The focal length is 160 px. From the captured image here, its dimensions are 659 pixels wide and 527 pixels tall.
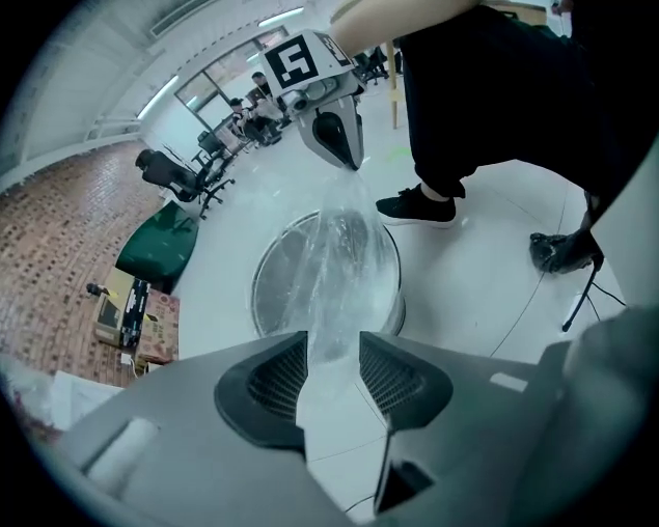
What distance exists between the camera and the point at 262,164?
163.3 centimetres

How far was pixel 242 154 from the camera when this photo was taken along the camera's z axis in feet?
9.813

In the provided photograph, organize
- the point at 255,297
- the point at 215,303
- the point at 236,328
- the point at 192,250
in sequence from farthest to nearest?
the point at 192,250 > the point at 215,303 > the point at 236,328 > the point at 255,297

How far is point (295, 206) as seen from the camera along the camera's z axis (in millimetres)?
848

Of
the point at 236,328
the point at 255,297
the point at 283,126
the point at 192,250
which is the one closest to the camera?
the point at 255,297

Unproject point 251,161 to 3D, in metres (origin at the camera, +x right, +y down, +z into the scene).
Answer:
(-1.227, -1.591, 2.034)

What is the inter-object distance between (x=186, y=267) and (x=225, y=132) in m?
3.895

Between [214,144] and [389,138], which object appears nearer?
[389,138]

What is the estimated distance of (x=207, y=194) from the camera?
178.4cm

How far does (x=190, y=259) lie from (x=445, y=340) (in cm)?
214.1

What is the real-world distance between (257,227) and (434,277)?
38.35 inches

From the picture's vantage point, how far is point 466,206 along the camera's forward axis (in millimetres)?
423

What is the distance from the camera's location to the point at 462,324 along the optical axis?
1.049ft

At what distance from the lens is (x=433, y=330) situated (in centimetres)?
35.0

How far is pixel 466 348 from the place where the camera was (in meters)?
0.292

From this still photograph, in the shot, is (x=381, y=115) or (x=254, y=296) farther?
(x=381, y=115)

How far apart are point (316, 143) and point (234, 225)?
1.224 meters

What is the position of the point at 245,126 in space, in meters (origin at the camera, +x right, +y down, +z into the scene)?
(-1.363, -2.193, 1.822)

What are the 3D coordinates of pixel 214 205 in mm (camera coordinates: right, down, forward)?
(-1625, -798, 1839)

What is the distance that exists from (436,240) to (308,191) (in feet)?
2.370

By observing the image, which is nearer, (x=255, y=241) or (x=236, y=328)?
(x=236, y=328)

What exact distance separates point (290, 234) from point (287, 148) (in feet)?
5.729

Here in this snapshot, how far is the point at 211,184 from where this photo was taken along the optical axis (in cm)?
274.9
